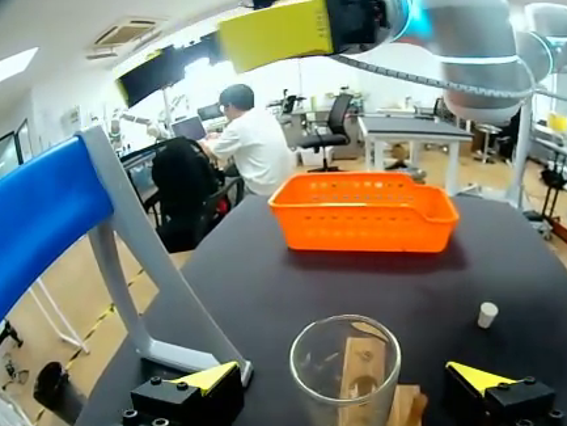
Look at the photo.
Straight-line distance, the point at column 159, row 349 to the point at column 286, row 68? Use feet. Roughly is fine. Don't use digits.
eighteen feet
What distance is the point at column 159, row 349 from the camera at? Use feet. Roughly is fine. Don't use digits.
one foot
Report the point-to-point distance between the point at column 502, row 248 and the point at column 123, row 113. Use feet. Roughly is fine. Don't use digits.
nine feet
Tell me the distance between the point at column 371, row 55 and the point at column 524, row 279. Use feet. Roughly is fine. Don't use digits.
seventeen feet
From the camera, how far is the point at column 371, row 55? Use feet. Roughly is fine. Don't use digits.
fourteen feet
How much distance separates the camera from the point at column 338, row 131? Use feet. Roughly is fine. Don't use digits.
nine feet
